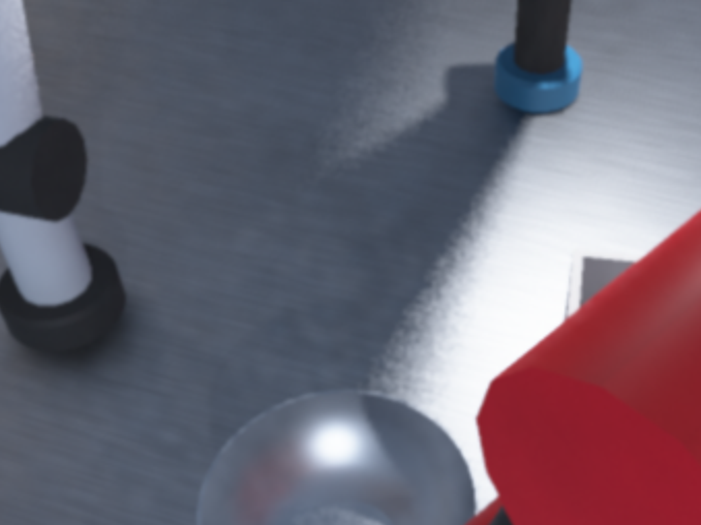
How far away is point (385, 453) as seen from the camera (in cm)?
69.8

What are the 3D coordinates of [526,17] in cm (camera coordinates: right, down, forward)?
(16.4, -22.7, 95.1)

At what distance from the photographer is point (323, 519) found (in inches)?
26.97

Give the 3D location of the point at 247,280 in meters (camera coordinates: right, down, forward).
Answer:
(-0.086, 0.015, 0.858)

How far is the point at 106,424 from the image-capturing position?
76.0cm

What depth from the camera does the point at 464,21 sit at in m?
1.12

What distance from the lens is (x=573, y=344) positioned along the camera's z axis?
0.837ft

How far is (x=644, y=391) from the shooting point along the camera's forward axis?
0.763ft

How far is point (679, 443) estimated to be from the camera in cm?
22.2

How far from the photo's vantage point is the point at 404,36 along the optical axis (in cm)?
110.6

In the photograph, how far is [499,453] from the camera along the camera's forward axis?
0.29 metres
